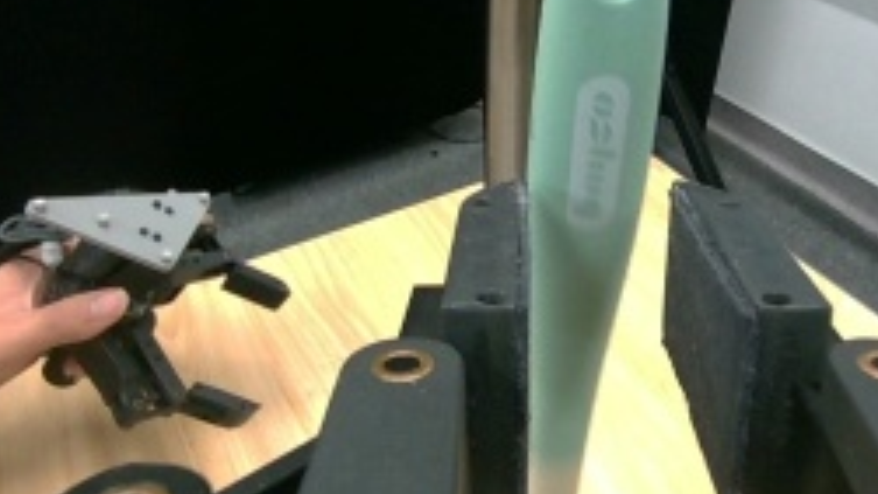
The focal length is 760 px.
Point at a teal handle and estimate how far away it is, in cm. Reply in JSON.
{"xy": [603, 15], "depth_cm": 8.7}
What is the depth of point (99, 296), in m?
0.406
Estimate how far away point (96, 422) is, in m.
0.504
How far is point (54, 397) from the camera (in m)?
0.519
